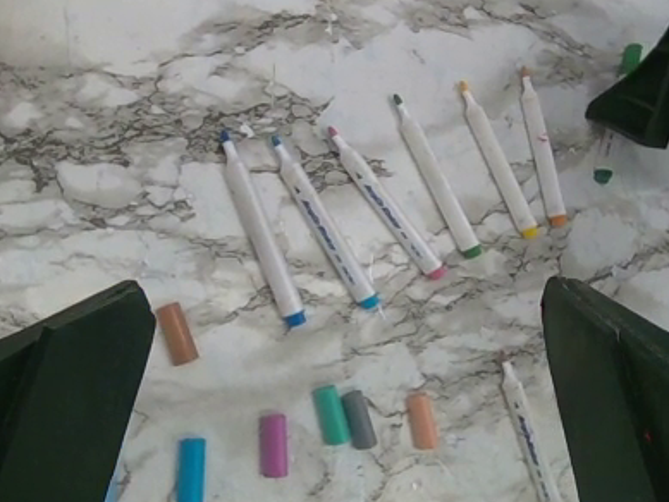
Q: Let me know the depth of the white pen @ column 320, row 222. (in cm) Leave out the unit.
A: 37.8
Q: side-to-side offset of the pink pen cap @ column 274, row 425 from fingertips
(in cm) Leave out the unit. Count right as positive.
A: -4.6
Q: Is the white pen @ column 320, row 222 positioned to the left or right of the gripper in this frame?
A: left
